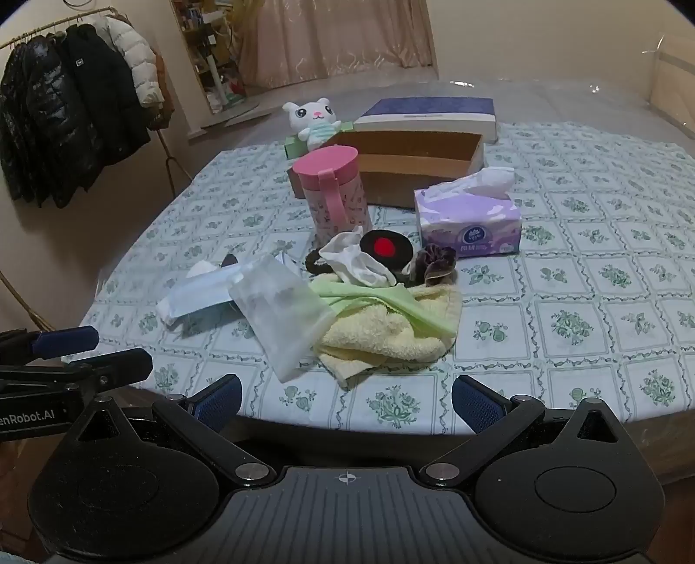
How far away from the viewer does the scrunchie located at (436, 262) sit?
a: 62.3 cm
b: 106.3 cm
c: 36.5 cm
Answer: c
Looking at this photo, would you say the spot at (304, 254) is nearer to the camera than the spot at (298, 364)?
a: Yes
b: No
Answer: b
Of the two, the spot at (334, 83) and the spot at (571, 71), which one is farther back?
a: the spot at (334, 83)
b: the spot at (571, 71)
Answer: a
Is it the spot at (174, 176) or the spot at (494, 40) that's farther from the camera?
a: the spot at (174, 176)
b: the spot at (494, 40)
Answer: a
distance camera the spot at (148, 213)
a: 315.3 cm
b: 153.0 cm
Answer: b
